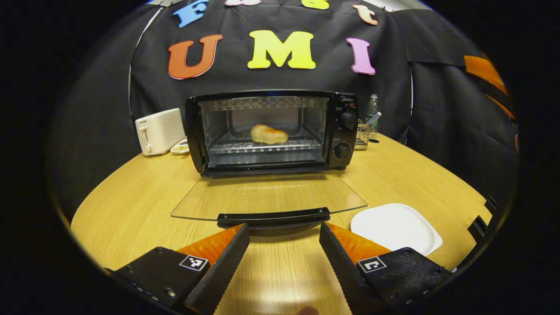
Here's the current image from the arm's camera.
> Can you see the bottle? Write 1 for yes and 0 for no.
1
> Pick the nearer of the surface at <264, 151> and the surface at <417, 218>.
The surface at <417, 218>.
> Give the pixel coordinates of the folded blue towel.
Not visible.
